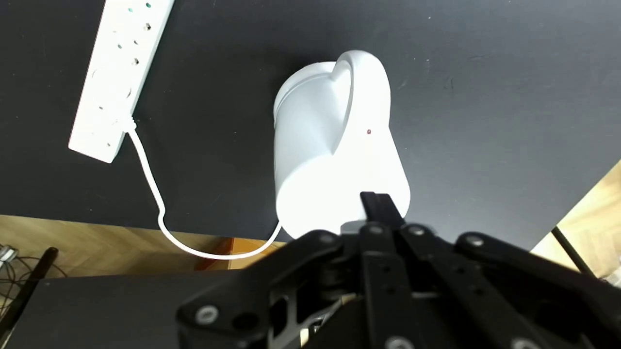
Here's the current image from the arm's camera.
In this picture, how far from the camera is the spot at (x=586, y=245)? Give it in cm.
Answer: 191.4 cm, roughly.
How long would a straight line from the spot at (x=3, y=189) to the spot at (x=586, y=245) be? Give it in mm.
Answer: Roughly 2401 mm in a straight line.
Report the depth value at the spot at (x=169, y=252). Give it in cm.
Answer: Approximately 180.4 cm.
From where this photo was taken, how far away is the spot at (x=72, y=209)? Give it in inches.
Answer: About 21.4 in.
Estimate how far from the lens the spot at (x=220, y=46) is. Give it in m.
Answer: I'd say 0.400 m.
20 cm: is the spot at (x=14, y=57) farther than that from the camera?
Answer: yes
